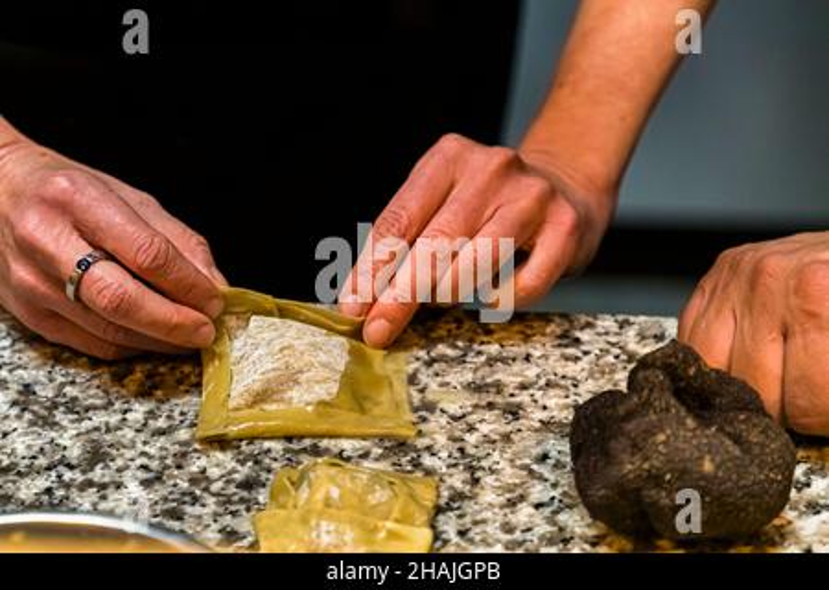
Question: 6 centimetres of clearance, enough for the black truffle? Format: JSON
Answer: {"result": false}

Question: Compare the depth of the black truffle and the silver ring on finger; which is closer to the camera? Format: JSON
Answer: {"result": "black truffle"}

Question: Depth reading at the folded ravioli at pixel (x=297, y=375)? (Unit: centimeters) Format: JSON
Answer: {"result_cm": 73.7}

Question: Give an estimate of the distance between the silver ring on finger at pixel (x=81, y=271) and the folded ravioli at pixel (x=297, y=375). (Unit: centimeters) Format: JSON
Answer: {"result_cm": 9.2}

